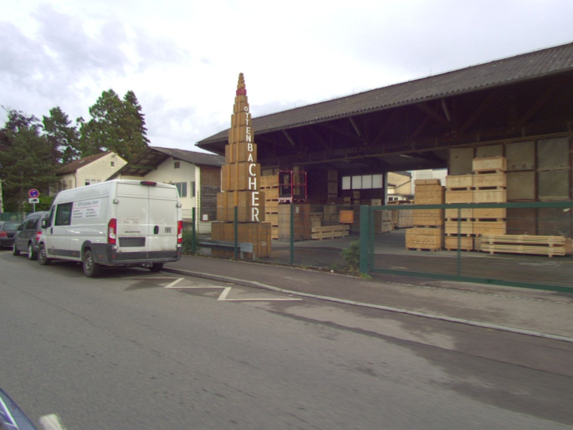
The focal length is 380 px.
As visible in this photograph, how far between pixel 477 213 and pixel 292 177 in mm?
9189

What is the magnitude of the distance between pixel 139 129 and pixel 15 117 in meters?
19.3

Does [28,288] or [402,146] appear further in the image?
[402,146]

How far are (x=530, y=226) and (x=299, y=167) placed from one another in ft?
38.4

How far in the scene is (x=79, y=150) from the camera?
80.2 m

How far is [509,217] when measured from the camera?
46.6ft

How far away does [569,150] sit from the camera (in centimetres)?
1285

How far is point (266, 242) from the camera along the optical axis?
534 inches

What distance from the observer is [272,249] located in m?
11.5

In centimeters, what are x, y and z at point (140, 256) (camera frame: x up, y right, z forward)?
(-104, -377, 1002)

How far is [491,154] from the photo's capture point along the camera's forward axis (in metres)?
13.9

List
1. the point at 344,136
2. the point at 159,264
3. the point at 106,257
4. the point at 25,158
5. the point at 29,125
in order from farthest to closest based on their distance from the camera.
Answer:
the point at 29,125 → the point at 25,158 → the point at 344,136 → the point at 159,264 → the point at 106,257

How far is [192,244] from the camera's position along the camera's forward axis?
1415 centimetres

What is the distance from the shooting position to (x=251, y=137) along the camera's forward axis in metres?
13.8

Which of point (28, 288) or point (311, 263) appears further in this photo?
point (311, 263)

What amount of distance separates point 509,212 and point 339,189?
58.7 ft

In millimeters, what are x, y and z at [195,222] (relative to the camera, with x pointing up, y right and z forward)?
(-282, -3408, 14446)

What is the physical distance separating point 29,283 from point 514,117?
1624 centimetres

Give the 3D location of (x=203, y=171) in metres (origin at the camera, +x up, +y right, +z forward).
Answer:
(2.95, -5.86, 27.13)

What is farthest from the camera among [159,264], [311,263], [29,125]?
[29,125]

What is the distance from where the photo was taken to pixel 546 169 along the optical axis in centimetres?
1339

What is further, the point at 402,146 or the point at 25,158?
the point at 25,158

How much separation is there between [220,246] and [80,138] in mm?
77559
